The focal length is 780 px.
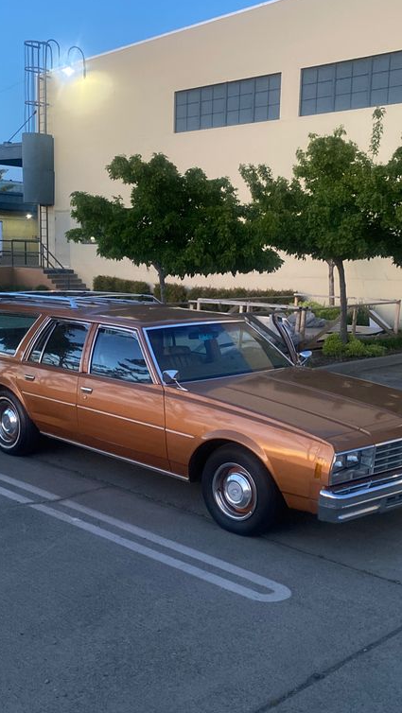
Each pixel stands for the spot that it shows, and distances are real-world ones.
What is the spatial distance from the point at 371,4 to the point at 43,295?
61.9 ft

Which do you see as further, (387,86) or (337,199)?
(387,86)

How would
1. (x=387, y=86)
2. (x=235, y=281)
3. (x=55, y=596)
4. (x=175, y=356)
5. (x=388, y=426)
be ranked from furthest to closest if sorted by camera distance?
(x=235, y=281) → (x=387, y=86) → (x=175, y=356) → (x=388, y=426) → (x=55, y=596)

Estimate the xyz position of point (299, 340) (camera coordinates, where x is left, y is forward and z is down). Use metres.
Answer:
(-1.76, 14.04, -0.28)

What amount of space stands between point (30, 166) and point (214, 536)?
101 feet

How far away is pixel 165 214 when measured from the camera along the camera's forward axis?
13395 mm

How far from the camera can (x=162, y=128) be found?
29.7m

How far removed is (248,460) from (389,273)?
18.8 meters

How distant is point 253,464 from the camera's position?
539cm

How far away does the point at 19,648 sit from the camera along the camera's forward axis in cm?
397

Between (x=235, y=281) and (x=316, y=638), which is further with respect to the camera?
(x=235, y=281)

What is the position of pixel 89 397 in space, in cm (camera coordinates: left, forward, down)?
(94, 658, 35)

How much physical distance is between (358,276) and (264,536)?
19243 millimetres

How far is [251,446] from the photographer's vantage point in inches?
210

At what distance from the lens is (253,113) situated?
26807 millimetres

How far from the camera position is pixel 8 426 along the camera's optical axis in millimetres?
7578

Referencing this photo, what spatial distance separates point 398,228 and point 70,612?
36.4ft

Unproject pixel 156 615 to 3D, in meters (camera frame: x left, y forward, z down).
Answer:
(0.25, 4.39, 1.46)

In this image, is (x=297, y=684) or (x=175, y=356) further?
(x=175, y=356)

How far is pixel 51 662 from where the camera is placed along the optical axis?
3842mm

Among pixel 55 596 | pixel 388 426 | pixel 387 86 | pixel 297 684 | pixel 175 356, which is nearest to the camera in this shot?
pixel 297 684

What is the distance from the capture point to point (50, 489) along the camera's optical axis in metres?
6.60

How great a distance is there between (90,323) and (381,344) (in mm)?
10642
